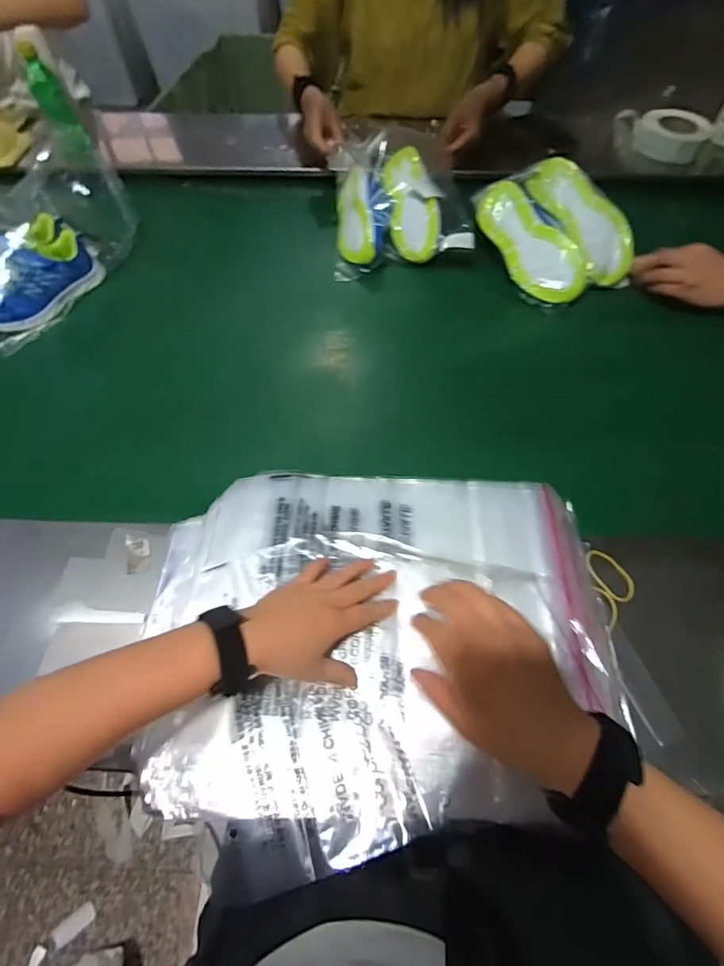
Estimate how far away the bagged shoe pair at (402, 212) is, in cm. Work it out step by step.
Endpoints: (402, 127), (402, 260)
Real size ≈ 23.5 cm
Size in the image = 260 - 127 = 133 px
Focal length ≈ 440 px
Depth = focal length · real size / size in the image = 440 · 23.5 / 133 = 77.7 cm
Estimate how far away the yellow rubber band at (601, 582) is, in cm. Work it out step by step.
Endpoints: (587, 553), (632, 599)
Real size ≈ 7.0 cm
Size in the image = √((632 - 587)² + (599 - 553)²) = 64 px
Depth = focal length · real size / size in the image = 440 · 7.0 / 64 = 48.1 cm
